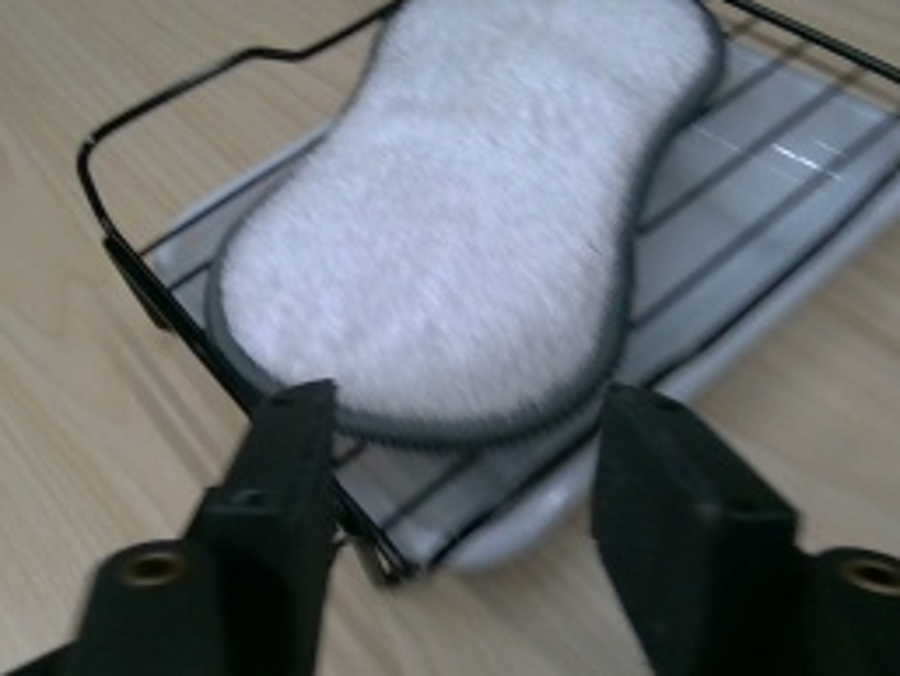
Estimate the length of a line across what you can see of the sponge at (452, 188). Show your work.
Real size ≈ 8.0 cm
Edge pixels: (319, 141), (632, 253)
Size in pixels = √((632 − 319)² + (253 − 141)²) = 332 px
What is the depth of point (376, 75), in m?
0.196
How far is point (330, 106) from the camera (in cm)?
27.4
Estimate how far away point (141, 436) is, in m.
0.210
